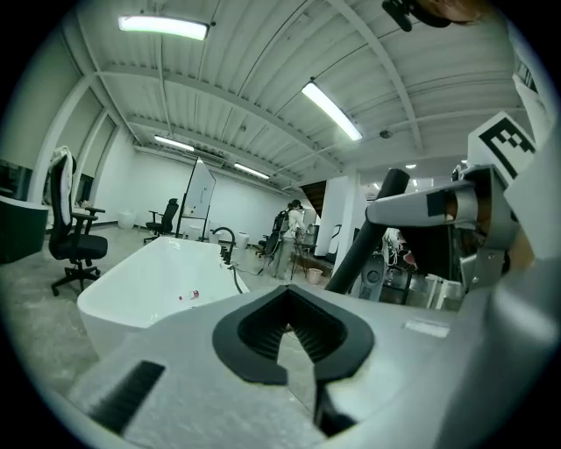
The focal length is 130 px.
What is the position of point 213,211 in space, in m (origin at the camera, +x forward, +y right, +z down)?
(4.340, -2.512, -0.362)

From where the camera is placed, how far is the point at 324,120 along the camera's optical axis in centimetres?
191.0

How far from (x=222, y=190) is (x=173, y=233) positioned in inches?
88.31

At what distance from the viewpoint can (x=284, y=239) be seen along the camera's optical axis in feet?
7.613

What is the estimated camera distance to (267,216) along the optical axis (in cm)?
552.3

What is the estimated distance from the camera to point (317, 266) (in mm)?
3166

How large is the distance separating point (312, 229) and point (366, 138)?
359.5 centimetres

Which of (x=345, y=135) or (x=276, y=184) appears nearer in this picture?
(x=345, y=135)

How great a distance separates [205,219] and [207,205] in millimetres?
319

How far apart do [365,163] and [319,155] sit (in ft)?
3.494

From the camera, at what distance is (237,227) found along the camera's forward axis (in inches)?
190.63

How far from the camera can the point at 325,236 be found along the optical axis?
142.79 inches

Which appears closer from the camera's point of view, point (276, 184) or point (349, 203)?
point (349, 203)

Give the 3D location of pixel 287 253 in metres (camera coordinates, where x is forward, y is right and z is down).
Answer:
(2.351, 0.046, 0.562)

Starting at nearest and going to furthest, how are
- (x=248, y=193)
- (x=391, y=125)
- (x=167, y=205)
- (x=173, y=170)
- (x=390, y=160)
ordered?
1. (x=391, y=125)
2. (x=390, y=160)
3. (x=167, y=205)
4. (x=173, y=170)
5. (x=248, y=193)

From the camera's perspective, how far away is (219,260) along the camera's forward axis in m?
1.068

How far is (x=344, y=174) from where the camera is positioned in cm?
305.8

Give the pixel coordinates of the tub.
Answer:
(131, 295)
